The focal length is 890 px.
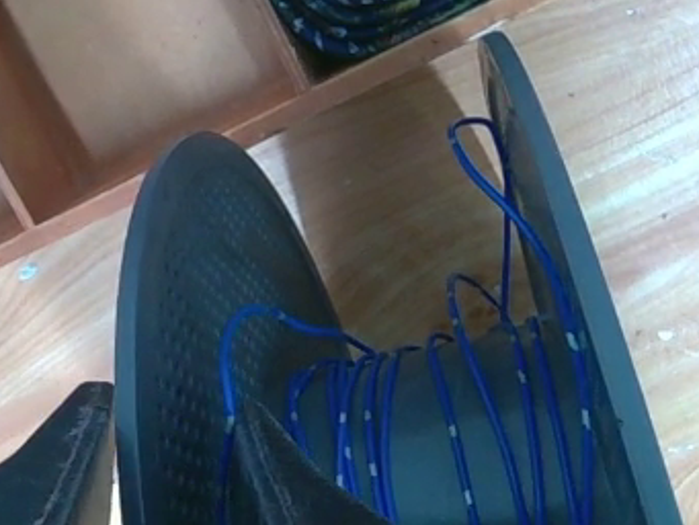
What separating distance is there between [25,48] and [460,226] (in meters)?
0.145

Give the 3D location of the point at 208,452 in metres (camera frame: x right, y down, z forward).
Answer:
(-0.023, 0.031, 0.142)

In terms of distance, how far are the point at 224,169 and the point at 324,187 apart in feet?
0.314

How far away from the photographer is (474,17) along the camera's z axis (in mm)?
213

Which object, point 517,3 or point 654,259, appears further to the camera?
point 654,259

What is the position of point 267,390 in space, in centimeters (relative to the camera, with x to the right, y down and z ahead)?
(-1.7, 2.6, 17.7)

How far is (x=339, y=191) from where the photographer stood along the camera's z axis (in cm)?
27.9

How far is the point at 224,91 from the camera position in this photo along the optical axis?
0.874 ft

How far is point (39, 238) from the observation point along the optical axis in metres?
0.240

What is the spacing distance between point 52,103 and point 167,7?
4.7cm

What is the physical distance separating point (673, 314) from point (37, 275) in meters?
0.203

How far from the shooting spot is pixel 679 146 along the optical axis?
10.65 inches

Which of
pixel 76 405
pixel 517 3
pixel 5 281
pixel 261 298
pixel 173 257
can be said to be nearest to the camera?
pixel 76 405

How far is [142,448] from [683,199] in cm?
20.3

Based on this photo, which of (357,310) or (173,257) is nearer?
(173,257)

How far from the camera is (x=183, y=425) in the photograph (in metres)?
0.136

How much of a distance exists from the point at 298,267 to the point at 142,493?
10.4cm

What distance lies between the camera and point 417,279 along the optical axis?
28.7 cm

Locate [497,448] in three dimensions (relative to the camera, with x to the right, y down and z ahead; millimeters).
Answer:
(27, 35, 176)

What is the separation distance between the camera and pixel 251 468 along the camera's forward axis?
0.106 m

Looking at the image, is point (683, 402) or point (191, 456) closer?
point (191, 456)

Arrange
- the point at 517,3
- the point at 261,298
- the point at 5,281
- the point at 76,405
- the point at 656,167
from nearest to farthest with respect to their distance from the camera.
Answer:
the point at 76,405 → the point at 261,298 → the point at 517,3 → the point at 656,167 → the point at 5,281

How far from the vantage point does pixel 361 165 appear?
0.276 metres
